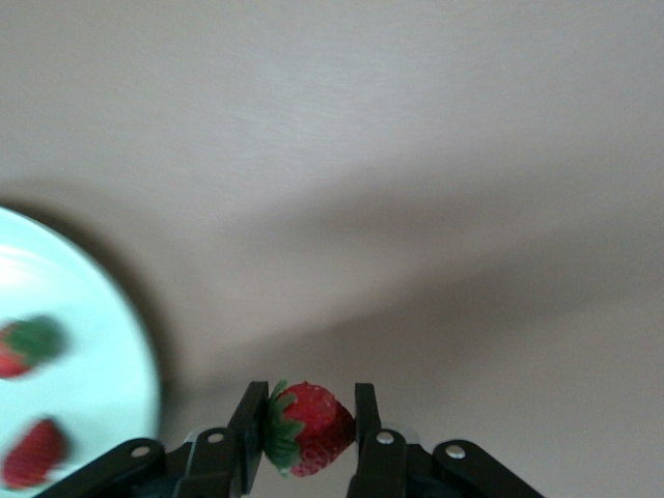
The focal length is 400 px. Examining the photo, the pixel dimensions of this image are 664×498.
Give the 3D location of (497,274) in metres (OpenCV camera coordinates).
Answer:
(0.086, 0.011, 0.212)

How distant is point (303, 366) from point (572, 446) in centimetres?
16.3

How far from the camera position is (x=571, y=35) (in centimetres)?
18.5

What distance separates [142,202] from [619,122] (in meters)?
0.244

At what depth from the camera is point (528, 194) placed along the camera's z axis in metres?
0.202

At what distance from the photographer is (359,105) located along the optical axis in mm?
198

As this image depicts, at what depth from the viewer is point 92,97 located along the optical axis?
0.206 metres

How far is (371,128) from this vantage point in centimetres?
20.0

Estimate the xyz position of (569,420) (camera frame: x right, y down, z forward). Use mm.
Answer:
(134, 96, 228)

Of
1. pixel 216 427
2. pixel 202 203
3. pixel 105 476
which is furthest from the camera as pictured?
pixel 202 203

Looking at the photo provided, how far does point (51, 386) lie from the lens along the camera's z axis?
23.9 centimetres

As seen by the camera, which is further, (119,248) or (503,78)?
(119,248)

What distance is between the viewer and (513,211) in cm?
20.4

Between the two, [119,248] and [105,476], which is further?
[119,248]

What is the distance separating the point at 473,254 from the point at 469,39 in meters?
0.104

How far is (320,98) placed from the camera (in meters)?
0.198

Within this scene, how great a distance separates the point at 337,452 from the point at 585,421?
16.8 centimetres

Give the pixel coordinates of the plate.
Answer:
(99,362)
